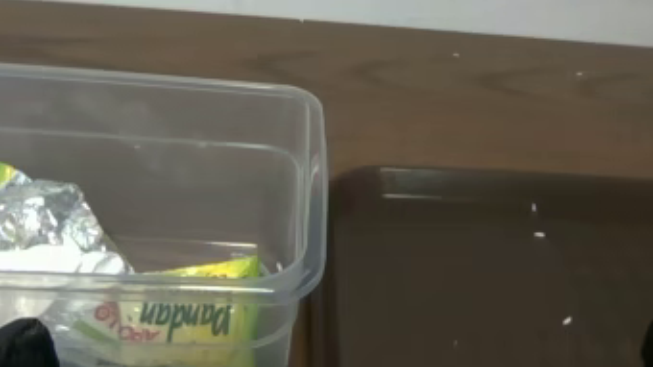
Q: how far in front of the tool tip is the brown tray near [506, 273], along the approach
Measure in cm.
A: 20.2 cm.
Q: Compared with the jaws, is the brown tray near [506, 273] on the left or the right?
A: Right.
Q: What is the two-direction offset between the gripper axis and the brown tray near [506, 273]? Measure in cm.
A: 8.3 cm to the right and 15.0 cm down.
